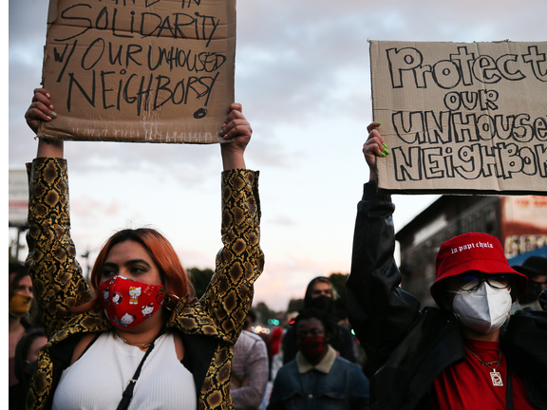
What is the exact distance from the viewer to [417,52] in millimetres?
3231

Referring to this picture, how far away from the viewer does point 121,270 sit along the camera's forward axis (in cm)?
260

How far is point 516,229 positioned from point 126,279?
29778 mm

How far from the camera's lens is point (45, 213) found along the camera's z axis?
2.66 metres

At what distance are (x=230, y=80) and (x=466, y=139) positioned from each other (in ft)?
4.31

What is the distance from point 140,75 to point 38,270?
116cm

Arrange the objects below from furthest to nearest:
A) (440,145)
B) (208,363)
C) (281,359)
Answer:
(281,359)
(440,145)
(208,363)

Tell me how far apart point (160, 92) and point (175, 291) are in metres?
1.11

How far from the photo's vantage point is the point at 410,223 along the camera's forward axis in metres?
51.8

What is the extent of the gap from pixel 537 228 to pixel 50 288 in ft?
97.5

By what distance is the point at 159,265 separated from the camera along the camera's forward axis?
266cm

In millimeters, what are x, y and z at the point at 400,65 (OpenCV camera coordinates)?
(709, -784, 3169)

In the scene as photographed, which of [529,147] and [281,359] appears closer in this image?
[529,147]

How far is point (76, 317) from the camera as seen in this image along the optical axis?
261 cm

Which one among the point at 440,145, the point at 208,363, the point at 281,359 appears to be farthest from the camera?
the point at 281,359

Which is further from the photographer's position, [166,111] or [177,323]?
[166,111]

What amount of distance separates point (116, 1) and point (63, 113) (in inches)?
28.2

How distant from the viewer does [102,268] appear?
8.84ft

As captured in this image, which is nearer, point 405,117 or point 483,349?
point 483,349

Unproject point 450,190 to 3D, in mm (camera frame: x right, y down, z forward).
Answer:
(911, -76, 2901)

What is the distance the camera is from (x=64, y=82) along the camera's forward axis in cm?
307

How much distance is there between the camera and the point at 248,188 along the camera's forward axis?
9.11 ft

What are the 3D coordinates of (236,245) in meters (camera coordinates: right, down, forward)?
(-0.17, 0.19, 2.67)
